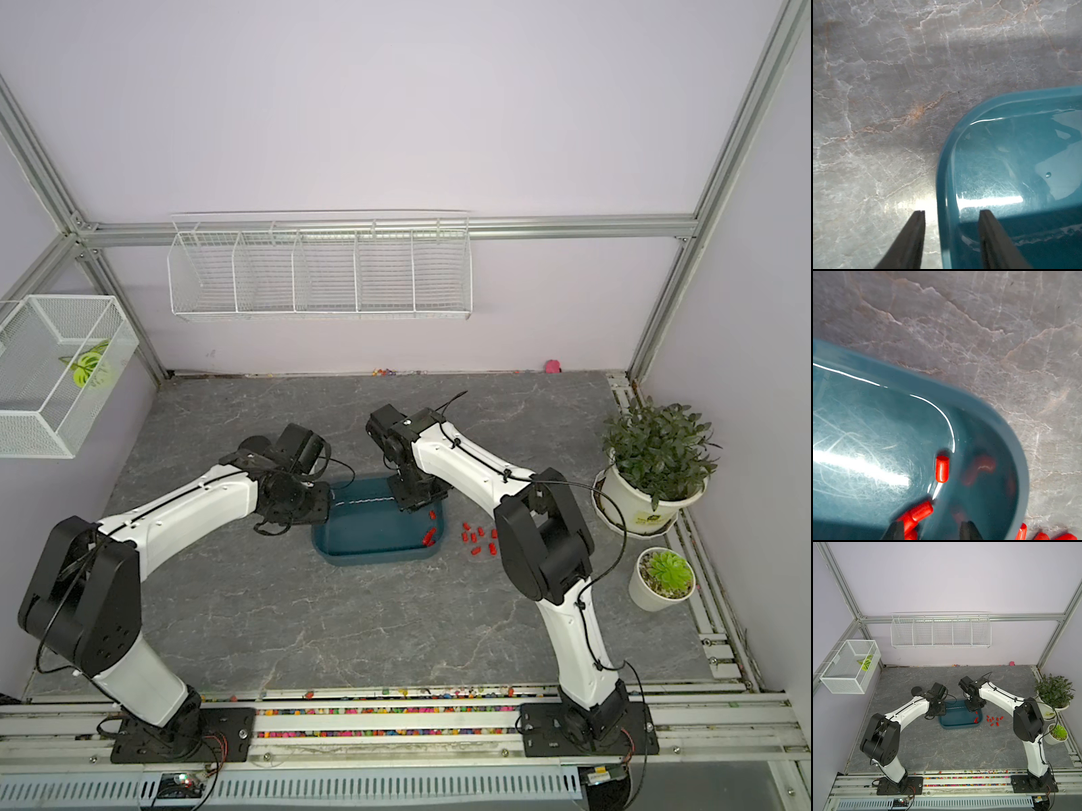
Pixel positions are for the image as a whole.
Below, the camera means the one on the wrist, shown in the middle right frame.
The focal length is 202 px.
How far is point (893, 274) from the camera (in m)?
0.110
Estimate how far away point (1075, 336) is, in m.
0.137
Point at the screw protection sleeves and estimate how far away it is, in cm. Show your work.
Position in the image: (942, 468)
Opposite edges: (942, 456), (942, 483)
Span in pixels = 483 - 456 = 27 px
True span ~ 1.9 cm
Distance from the camera = focal length * true span / span in pixels = 202 * 1.9 / 27 = 14.2 cm
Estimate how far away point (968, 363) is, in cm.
13.2
